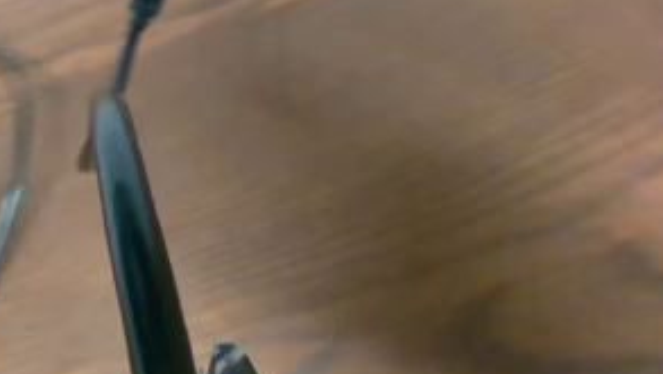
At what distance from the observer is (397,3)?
1.303 ft

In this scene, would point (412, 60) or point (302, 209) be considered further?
point (412, 60)

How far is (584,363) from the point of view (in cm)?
32.3

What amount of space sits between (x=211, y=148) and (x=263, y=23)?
7.8cm

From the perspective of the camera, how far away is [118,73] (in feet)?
1.27

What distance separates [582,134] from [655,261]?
63mm

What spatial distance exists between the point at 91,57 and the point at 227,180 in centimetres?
11.1

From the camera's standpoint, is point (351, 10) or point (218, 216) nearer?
point (218, 216)

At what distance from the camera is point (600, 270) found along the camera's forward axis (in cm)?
33.8

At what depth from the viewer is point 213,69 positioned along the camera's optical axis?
0.39 meters

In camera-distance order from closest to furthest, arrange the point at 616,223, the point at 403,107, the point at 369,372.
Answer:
the point at 369,372
the point at 616,223
the point at 403,107

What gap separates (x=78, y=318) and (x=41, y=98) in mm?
128

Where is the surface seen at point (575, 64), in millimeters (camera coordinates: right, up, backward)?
(113, 59, -378)

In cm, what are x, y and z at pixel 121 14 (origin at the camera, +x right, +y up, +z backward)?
(-12.0, 9.9, -40.3)

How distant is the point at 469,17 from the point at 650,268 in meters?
0.14

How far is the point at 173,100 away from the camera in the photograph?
37.9 cm

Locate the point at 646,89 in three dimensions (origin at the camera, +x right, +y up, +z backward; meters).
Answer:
(0.141, 0.045, -0.371)

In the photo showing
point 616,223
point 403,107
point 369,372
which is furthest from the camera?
point 403,107

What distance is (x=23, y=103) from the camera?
1.253 ft

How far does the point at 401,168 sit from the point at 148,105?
0.13 m

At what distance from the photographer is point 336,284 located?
0.34 metres

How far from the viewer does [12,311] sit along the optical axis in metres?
0.34

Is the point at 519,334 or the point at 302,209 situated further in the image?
the point at 302,209
